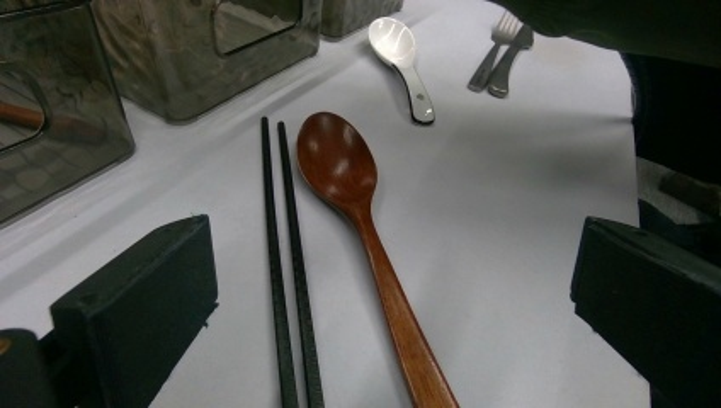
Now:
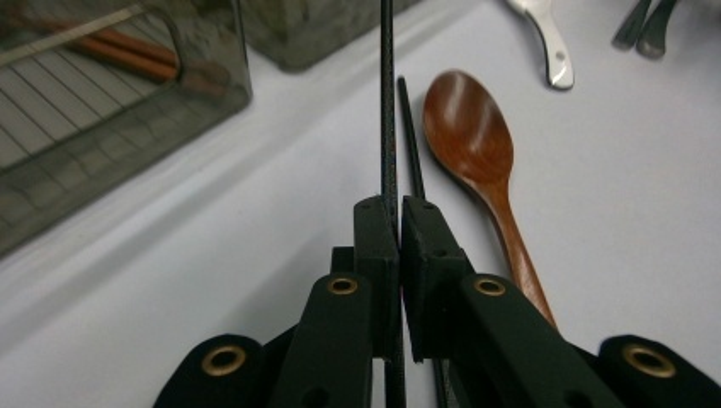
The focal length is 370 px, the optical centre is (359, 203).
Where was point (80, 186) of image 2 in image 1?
out of view
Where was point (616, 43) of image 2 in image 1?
[471, 86]
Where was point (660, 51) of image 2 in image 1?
[505, 91]
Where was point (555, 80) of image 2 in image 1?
[418, 117]
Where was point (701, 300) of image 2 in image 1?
[539, 279]
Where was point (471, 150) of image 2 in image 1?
[339, 176]
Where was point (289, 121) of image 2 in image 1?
[173, 167]
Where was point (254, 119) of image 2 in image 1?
[136, 167]
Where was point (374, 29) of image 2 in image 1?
[259, 85]
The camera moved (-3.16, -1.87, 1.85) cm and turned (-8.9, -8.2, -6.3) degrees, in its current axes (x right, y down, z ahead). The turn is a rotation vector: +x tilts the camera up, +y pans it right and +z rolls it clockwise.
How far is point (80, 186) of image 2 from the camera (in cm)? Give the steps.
Match in image 1: out of view, so can't triangulate
Depth by eye ~ 13.4 cm
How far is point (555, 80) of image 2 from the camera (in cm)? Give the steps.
Match in image 1: (418, 117)
Lens distortion: small
Corrected for the turn = (418, 117) rotated by (8.9, 8.2, 6.3) degrees = (492, 60)
Disparity in x = 492 - 555 = -63 px
Pixels from centre = 492 - 359 = 133 px
Depth = (focal length * move right - pixels from centre * move ahead) / disparity = (370 * (-3.16) - 133 * 1.85) / (-63) = (-1169.2 - 246.05) / (-63) = -1415.25 / (-63) = 22.5 cm
